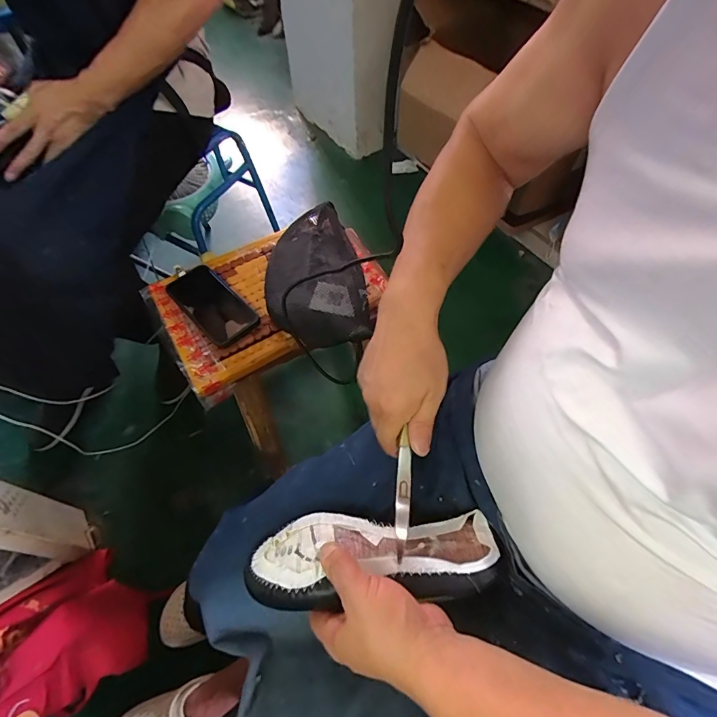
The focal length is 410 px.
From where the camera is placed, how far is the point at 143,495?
2.935 ft

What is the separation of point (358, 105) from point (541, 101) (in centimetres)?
121.8

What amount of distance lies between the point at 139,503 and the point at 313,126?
4.593 ft

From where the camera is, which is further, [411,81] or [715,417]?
[411,81]

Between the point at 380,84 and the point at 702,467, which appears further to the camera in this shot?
the point at 380,84

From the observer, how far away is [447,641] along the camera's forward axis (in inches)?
10.95

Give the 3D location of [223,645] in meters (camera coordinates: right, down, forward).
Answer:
(-0.132, 0.281, 0.397)

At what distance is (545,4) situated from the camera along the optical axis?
92.2cm

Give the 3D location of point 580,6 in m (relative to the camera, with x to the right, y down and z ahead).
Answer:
(0.138, -0.219, 0.253)

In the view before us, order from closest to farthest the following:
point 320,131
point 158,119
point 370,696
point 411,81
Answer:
point 370,696 < point 158,119 < point 411,81 < point 320,131

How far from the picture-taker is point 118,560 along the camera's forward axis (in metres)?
0.85

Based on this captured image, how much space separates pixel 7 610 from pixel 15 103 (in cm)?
90.1

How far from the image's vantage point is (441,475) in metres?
0.40

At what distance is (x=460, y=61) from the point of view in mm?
1165

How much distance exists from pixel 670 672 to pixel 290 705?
11.87 inches

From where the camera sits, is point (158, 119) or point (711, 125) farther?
point (158, 119)

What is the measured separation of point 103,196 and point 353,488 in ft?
2.22

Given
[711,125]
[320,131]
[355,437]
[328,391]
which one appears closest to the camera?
[711,125]

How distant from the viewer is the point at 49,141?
0.67 metres

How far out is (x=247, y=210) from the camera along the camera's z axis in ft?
4.53

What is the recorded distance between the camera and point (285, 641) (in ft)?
1.33

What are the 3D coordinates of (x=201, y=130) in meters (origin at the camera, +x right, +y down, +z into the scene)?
(-0.299, -0.434, 0.773)

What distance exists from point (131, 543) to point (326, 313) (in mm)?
691
